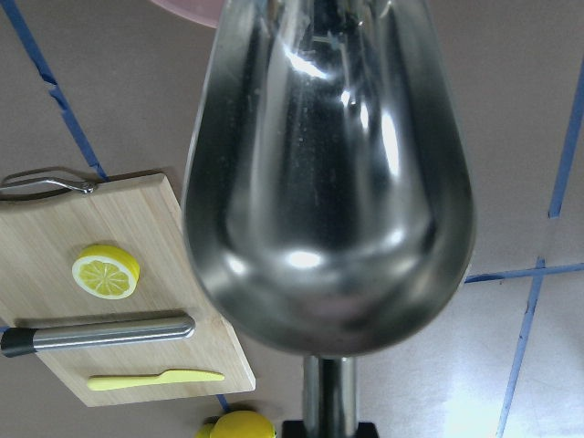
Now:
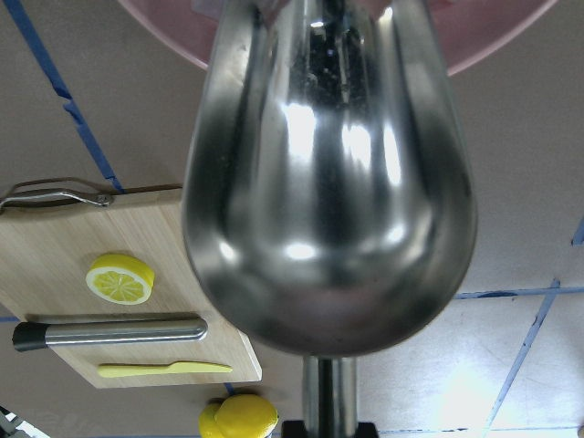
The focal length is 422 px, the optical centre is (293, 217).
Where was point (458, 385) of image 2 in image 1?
[460, 390]
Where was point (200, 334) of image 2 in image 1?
[186, 331]
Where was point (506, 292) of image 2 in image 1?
[493, 275]
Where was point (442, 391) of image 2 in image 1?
[444, 398]
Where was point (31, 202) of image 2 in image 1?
[20, 194]
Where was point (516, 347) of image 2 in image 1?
[513, 340]
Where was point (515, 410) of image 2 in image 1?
[524, 419]
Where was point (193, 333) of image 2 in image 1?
[180, 330]
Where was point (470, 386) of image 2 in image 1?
[472, 391]
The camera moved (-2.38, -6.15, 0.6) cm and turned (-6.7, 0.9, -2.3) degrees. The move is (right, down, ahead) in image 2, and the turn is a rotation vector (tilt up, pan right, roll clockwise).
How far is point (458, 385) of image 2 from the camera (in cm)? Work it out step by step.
Match in image 1: (460, 390)
Lens distortion: small
Without the rotation = (460, 390) rotated by (6.7, -0.9, 2.3) degrees = (440, 340)
Parallax in y = 340 - 385 = -45 px
Pixels from centre = 340 - 217 = 123 px
Depth = (focal length * move down - pixels from centre * move ahead) / parallax = (422 * (-6.15) - 123 * 0.6) / (-45) = (-2595.3 - 73.8) / (-45) = -2669.1 / (-45) = 59.3 cm
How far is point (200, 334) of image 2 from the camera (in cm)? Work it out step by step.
Match in image 1: (186, 331)
Lens distortion: small
Without the rotation = (186, 331) rotated by (6.7, -0.9, 2.3) degrees = (178, 275)
Parallax in y = 275 - 334 = -59 px
Pixels from centre = 275 - 217 = 58 px
Depth = (focal length * move down - pixels from centre * move ahead) / parallax = (422 * (-6.15) - 58 * 0.6) / (-59) = (-2595.3 - 34.8) / (-59) = -2630.1 / (-59) = 44.6 cm
